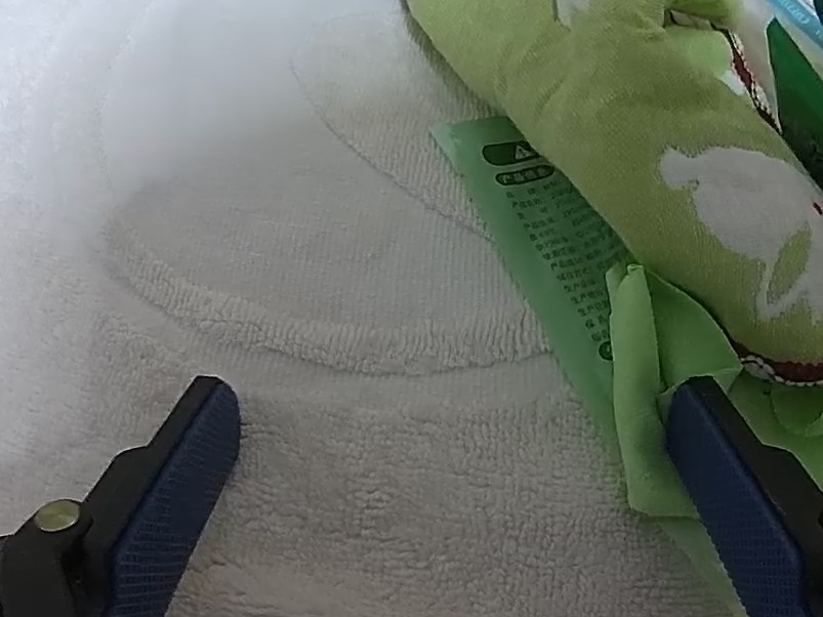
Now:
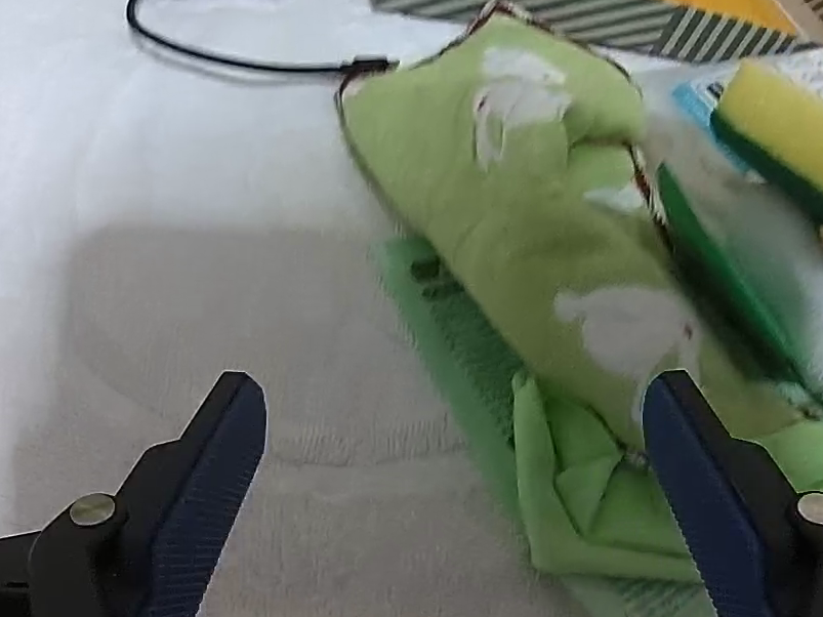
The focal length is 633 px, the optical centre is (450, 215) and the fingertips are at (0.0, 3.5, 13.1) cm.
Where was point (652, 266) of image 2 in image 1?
[770, 134]
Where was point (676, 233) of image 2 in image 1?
[788, 113]
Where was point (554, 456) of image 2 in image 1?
[659, 369]
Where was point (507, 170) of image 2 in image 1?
[594, 13]
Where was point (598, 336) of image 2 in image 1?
[714, 205]
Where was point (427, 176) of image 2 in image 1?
[500, 42]
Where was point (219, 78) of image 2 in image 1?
out of view
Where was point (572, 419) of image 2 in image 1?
[682, 318]
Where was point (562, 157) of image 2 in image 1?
[657, 4]
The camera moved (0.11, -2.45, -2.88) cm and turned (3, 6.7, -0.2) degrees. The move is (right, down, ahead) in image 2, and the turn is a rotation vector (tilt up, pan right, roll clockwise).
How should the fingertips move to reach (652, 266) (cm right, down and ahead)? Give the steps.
In image 1: (770, 134)
Lens distortion: too large to triangulate
Depth by eye ≈ 16.2 cm
Right of the camera ≈ 5.4 cm
Down from the camera ≈ 1.4 cm
Offset = (right, down, depth) - fingertips = (5.4, 1.4, 16.2) - (0.0, 3.5, 13.1) = (5.4, -2.1, 3.1) cm
Between the fingers? no
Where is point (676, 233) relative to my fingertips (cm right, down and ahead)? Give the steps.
In image 1: (788, 113)
Lens distortion: too large to triangulate
Depth by eye ≈ 18.5 cm
Right of the camera ≈ 6.9 cm
Down from the camera ≈ 0.5 cm
Offset = (right, down, depth) - fingertips = (6.9, 0.5, 18.5) - (0.0, 3.5, 13.1) = (6.9, -3.0, 5.4) cm
Between the fingers? no
